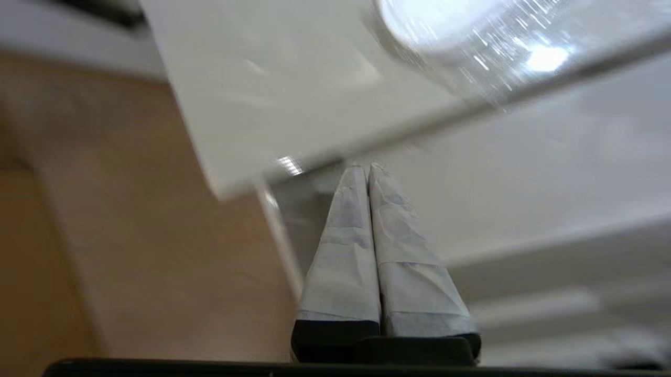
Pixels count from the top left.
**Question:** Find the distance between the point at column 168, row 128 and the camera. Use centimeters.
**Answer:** 117.8

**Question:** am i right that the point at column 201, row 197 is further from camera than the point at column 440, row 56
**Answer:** Yes.

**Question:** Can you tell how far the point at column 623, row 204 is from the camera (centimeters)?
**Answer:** 45.8

